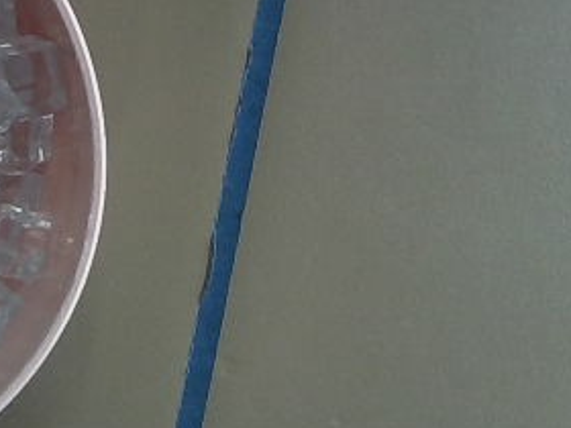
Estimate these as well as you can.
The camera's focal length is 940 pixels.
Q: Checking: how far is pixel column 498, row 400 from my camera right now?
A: 39.0 centimeters from the camera.
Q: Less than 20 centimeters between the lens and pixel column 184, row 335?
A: no
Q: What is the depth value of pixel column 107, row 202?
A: I'd estimate 36.1 centimeters.
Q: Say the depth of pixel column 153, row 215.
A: About 36.3 centimeters.
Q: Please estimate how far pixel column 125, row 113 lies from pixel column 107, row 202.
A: Somewhere around 3.5 centimeters.
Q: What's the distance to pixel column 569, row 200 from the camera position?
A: 37.9 centimeters or so.
